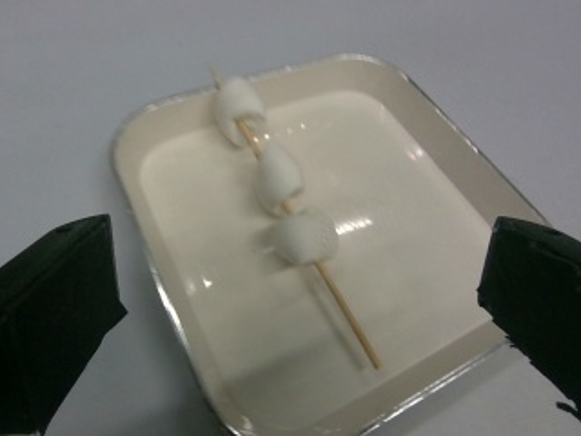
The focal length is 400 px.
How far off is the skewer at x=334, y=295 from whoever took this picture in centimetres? 15.3 centimetres
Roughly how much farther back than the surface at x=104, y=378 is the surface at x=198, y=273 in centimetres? 2.4 centimetres
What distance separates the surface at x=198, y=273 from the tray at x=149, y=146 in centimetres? 6.6 centimetres
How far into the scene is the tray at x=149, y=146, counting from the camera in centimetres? 17.6 centimetres
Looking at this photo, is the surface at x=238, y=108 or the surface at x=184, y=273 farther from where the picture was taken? the surface at x=238, y=108
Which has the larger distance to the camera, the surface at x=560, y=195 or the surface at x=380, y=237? the surface at x=560, y=195
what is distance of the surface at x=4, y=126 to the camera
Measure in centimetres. 17.8 centimetres
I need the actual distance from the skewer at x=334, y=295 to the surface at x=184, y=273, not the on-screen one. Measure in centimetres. 5.9 centimetres
